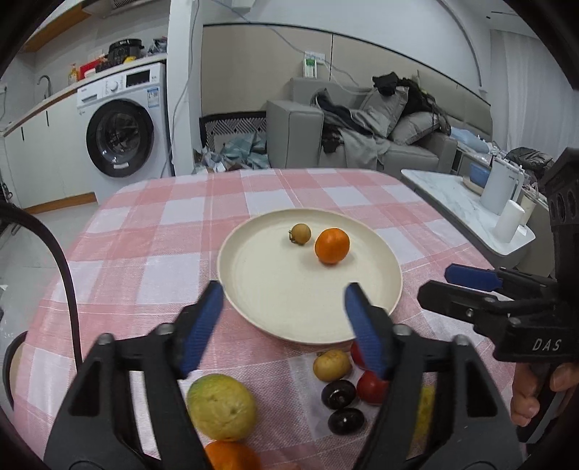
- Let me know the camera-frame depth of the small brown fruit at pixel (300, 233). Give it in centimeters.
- The small brown fruit at pixel (300, 233) sits about 27 cm away.
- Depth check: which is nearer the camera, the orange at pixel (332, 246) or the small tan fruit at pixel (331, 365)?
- That would be the small tan fruit.
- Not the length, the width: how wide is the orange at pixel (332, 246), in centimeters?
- That'd be about 4 cm.
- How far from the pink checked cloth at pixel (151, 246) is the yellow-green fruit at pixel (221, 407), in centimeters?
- Around 24 cm.
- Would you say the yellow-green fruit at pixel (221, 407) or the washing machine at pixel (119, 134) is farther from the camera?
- The washing machine.
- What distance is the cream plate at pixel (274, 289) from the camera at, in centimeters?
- The camera is 22 cm from the cream plate at pixel (274, 289).
